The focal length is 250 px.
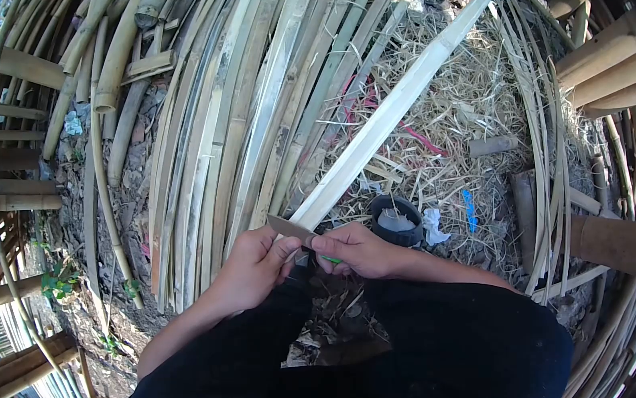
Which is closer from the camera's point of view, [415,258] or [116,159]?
[415,258]

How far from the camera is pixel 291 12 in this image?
1.402ft

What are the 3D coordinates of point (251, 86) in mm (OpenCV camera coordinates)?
(-138, -236, 469)

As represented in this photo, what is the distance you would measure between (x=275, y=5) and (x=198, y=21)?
20.0cm

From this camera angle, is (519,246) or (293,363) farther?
(293,363)

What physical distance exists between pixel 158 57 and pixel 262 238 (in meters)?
0.536

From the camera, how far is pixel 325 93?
482 millimetres

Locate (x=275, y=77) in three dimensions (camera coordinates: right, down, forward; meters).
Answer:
(-0.084, -0.248, 0.457)

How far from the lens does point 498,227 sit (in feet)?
1.553

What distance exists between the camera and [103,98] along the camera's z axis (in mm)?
392

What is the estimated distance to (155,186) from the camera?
1.669ft

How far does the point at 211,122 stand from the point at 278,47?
0.213m

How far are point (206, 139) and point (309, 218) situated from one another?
0.333 m

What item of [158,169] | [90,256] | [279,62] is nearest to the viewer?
[279,62]

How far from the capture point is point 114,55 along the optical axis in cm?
38.8

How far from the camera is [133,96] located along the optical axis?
51.3 cm

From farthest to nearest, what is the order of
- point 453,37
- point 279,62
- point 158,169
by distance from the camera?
point 158,169 → point 279,62 → point 453,37

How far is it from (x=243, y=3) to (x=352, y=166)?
0.525 meters

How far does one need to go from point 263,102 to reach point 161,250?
1.397ft

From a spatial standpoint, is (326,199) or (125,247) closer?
(326,199)

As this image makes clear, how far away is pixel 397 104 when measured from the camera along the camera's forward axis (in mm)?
264

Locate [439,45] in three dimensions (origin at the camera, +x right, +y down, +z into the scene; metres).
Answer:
(0.162, -0.201, 0.250)

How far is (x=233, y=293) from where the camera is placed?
23.2 cm
